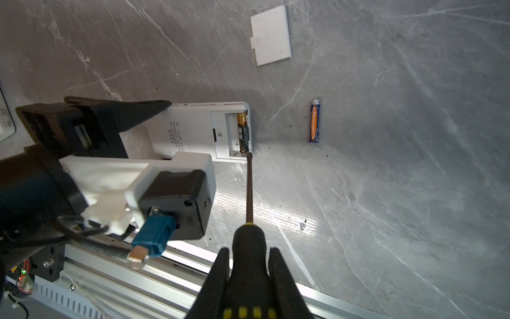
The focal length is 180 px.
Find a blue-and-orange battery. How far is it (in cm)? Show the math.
Location: (314, 120)
Opposite edges: (314, 142), (315, 99)
Size in pixels = √((315 − 314)² + (142 − 99)²) = 43 px
True size ≈ 4.4 cm
Distance from the camera = focal length × true size / size in pixels = 180 × 4.4 / 43 = 18.4 cm
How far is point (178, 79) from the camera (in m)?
0.22
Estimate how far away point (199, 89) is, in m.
0.22
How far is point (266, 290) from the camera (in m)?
0.07
